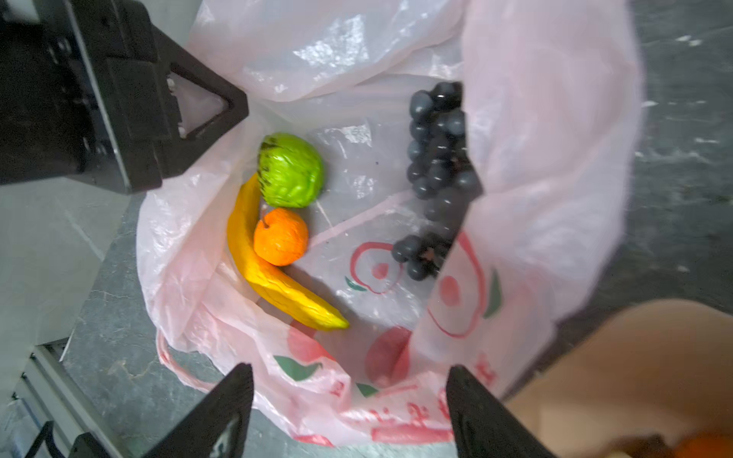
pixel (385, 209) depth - 247 mm.
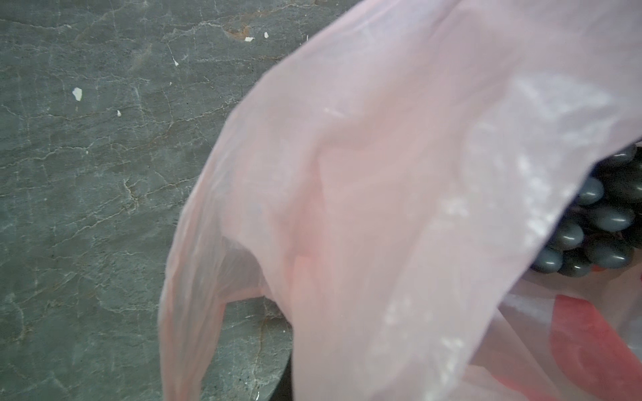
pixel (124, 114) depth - 164 mm.
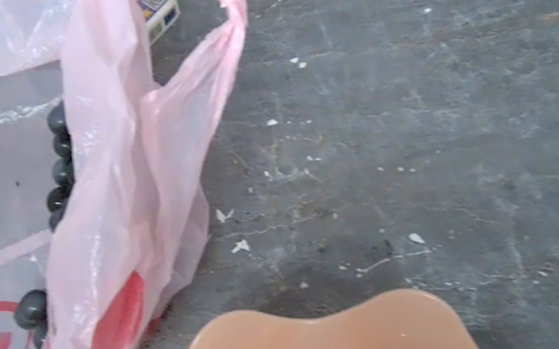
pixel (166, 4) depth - 377 mm.
